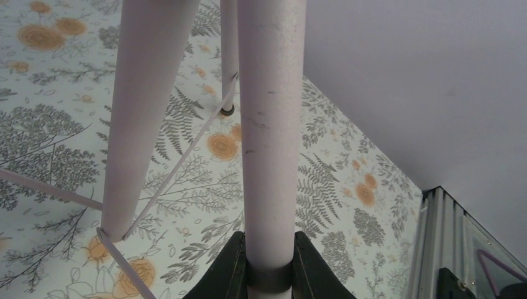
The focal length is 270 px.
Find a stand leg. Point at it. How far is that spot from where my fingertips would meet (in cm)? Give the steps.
Where the fingertips would meet: pixel (269, 246), depth ≈ 9.5 cm
Stand leg: pixel (271, 18), depth ≈ 5.1 cm
Forward = object depth - fingertip depth = 5.1 - 9.5 = -4.4 cm
Right of the fingertips ≈ 0.0 cm
Down from the fingertips ≈ -5.9 cm
Total distance = √(forward² + right² + down²) = √((-4.4)² + 0.0² + (-5.9)²) = 7.4 cm
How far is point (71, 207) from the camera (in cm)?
22.9
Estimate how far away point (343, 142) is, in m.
0.50
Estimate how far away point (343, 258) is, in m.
0.35
